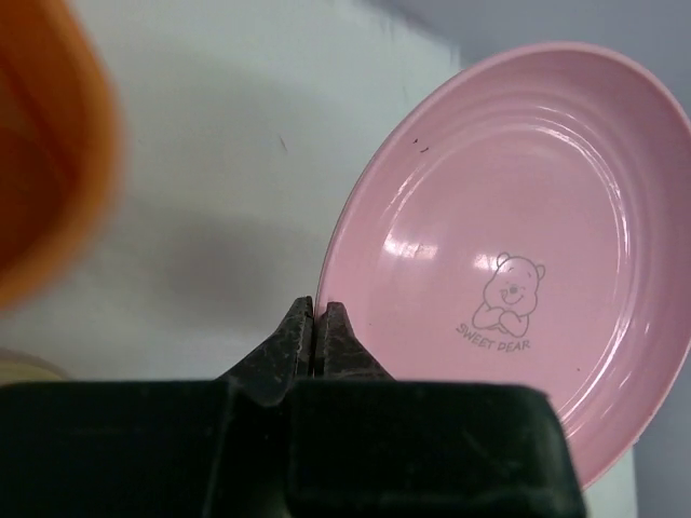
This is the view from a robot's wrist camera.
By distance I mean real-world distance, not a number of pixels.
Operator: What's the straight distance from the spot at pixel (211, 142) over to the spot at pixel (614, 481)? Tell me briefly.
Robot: Somewhere around 0.655 meters.
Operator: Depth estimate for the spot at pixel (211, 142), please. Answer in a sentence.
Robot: Its depth is about 0.345 meters.
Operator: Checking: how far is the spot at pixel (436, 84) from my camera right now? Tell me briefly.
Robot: Maybe 0.480 meters.
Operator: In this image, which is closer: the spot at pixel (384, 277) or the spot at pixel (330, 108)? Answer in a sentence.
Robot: Pretty sure it's the spot at pixel (384, 277).
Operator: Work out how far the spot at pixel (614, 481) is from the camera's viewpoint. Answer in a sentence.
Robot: That's 0.564 meters.
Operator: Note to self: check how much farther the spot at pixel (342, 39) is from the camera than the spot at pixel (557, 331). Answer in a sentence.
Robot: Depth difference is 0.226 meters.
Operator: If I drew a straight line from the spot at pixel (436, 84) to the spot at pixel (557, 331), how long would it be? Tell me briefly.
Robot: approx 0.369 meters
